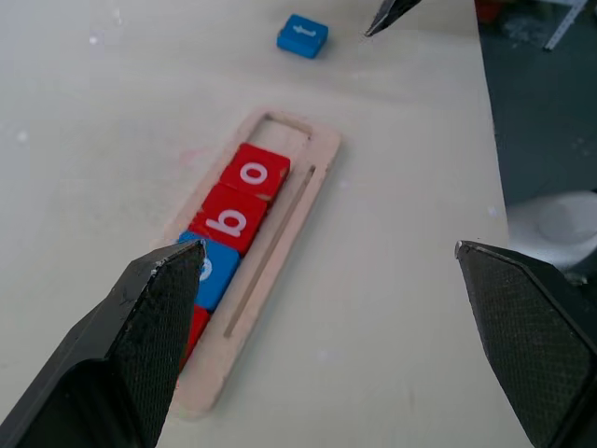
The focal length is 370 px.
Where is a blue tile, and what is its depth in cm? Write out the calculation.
Pixel: (303, 36)
Edge pixels: (282, 29), (323, 44)
Apparent size = sqrt((323 - 282)^2 + (44 - 29)^2) = 44 px
True size: about 3.1 cm
Depth = focal length * true size / apparent size = 370 * 3.1 / 44 = 26.1 cm
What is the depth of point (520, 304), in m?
0.074
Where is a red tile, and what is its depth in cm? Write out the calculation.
Pixel: (257, 172)
Edge pixels: (231, 162), (282, 181)
Apparent size = sqrt((282 - 231)^2 + (181 - 162)^2) = 54 px
True size: about 3.1 cm
Depth = focal length * true size / apparent size = 370 * 3.1 / 54 = 21.2 cm
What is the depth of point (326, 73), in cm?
25.8
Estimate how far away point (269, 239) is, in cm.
18.8
